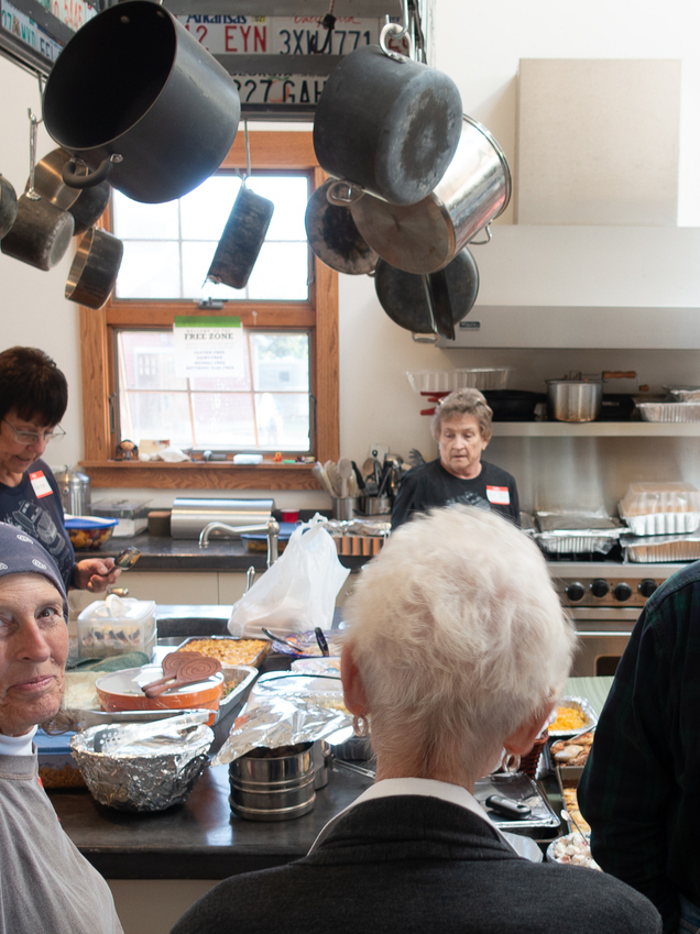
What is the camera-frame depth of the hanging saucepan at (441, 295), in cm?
246.1
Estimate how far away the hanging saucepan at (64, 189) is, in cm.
262.7
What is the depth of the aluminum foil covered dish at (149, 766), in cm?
202.9
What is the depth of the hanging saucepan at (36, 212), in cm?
262.1
